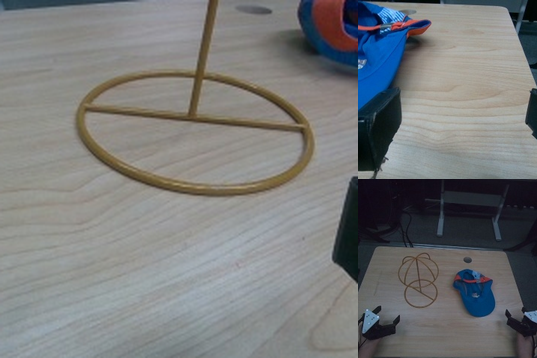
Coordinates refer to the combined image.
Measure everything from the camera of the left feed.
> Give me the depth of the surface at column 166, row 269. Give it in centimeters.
16.4
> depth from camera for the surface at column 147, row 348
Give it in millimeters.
135
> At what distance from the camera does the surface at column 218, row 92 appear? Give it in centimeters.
31.1
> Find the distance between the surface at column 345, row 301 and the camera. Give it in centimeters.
16.5
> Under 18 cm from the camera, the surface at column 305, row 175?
no
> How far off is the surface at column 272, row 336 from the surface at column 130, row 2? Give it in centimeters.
48.4
